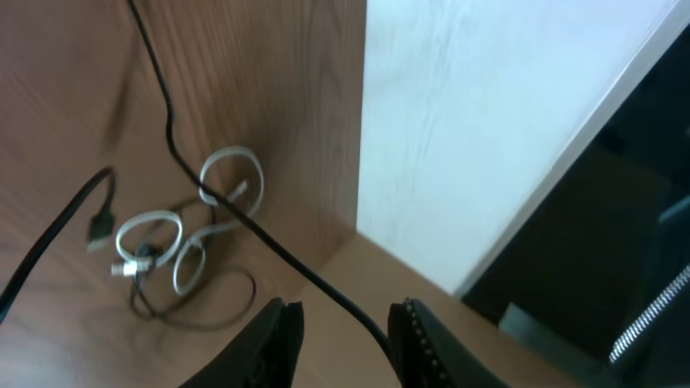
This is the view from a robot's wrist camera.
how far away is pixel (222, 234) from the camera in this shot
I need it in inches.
22 inches
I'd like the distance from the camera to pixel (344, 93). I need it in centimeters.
63 centimeters
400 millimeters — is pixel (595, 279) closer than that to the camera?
No
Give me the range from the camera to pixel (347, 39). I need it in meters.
0.55 meters
